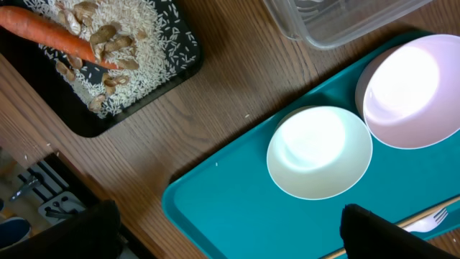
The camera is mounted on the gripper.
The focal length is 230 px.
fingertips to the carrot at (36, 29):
30 centimetres
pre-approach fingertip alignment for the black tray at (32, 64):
left 24 centimetres, then up 2 centimetres
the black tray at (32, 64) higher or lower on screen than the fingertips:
higher
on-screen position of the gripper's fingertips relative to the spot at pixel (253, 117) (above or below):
below
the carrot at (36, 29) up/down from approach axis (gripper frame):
up 6 centimetres
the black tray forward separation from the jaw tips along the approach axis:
21 centimetres
